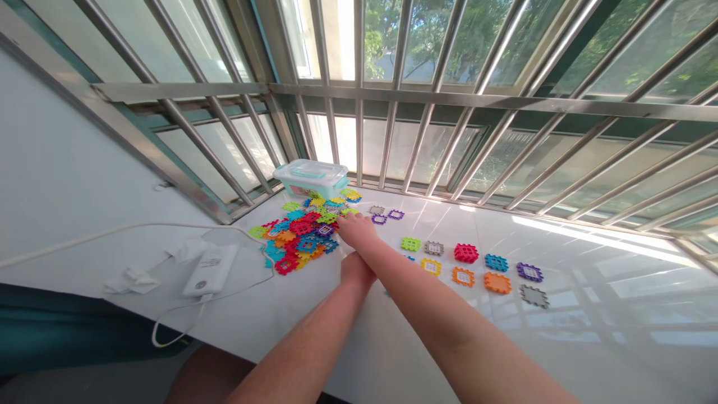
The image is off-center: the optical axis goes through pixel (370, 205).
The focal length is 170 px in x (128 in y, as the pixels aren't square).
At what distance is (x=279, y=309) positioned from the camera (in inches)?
14.81

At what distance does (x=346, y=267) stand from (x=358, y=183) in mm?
463

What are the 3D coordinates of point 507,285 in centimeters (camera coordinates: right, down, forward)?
(33.3, 25.8, 42.2)

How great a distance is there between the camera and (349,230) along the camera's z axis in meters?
0.440

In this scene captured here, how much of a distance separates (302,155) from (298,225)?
47.3 centimetres

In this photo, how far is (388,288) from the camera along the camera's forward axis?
319 millimetres

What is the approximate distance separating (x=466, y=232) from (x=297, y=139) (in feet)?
2.682

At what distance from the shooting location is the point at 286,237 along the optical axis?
51.0 centimetres

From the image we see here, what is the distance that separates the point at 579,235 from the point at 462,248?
568 mm

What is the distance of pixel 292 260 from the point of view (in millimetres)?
455

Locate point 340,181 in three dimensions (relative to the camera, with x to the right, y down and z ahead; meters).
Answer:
(-0.108, -0.113, 0.641)

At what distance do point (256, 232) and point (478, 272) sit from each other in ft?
2.142

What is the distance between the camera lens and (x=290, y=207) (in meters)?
0.633

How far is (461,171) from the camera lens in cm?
64.7

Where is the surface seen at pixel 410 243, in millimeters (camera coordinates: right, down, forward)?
(118, 151, 514)

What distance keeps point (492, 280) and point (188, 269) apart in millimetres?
743

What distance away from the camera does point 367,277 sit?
380mm

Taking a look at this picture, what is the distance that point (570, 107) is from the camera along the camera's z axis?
38.0 centimetres
